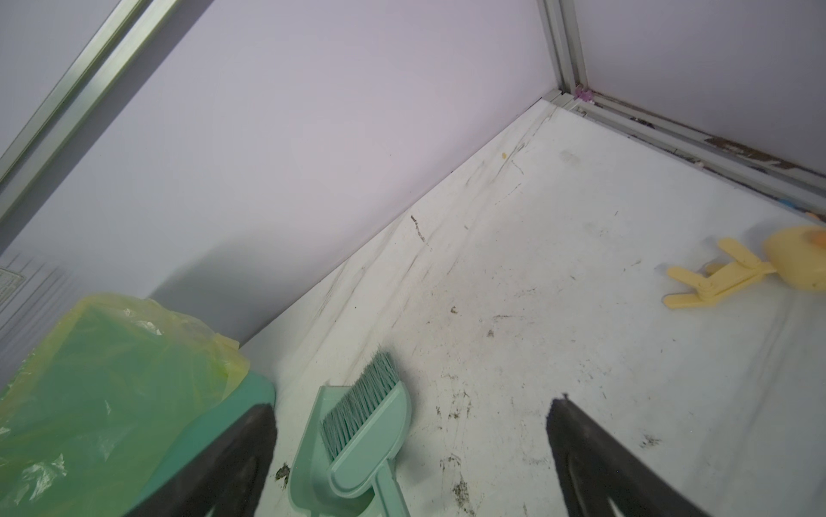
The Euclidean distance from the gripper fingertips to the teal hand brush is 27.2 centimeters.
